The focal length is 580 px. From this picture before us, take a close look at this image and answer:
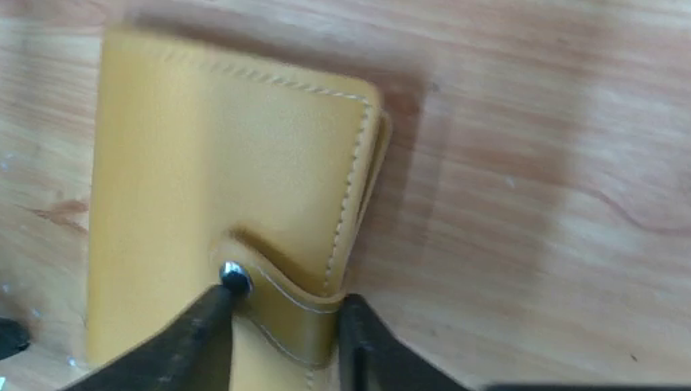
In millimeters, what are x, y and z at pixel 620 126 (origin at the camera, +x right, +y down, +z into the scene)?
(58, -14, 126)

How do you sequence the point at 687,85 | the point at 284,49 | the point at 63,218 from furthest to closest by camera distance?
the point at 63,218, the point at 284,49, the point at 687,85

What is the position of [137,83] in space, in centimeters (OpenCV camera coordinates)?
(-5.1, -2.8, 14.1)

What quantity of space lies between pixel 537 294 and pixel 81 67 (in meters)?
0.136

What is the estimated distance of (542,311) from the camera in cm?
14.1

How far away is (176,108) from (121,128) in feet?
0.060

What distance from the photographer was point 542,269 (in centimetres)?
13.8

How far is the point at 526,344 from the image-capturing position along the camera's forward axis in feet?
0.474

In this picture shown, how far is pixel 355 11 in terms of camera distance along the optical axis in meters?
0.135

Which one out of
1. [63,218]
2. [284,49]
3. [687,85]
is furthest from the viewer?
[63,218]

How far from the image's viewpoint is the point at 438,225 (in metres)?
0.143

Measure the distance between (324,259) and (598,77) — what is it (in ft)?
0.232

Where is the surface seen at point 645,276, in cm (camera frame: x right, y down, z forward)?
(6.7, 1.8, 13.2)

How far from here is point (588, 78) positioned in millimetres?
125

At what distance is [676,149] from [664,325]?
41mm

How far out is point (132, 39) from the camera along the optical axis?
142 millimetres

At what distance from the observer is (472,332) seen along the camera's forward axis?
148 mm

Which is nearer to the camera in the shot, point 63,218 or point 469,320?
point 469,320

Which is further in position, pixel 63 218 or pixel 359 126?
pixel 63 218

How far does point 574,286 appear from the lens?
137 millimetres

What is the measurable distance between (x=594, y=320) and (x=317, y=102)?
82 millimetres

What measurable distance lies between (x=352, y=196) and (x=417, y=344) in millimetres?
49
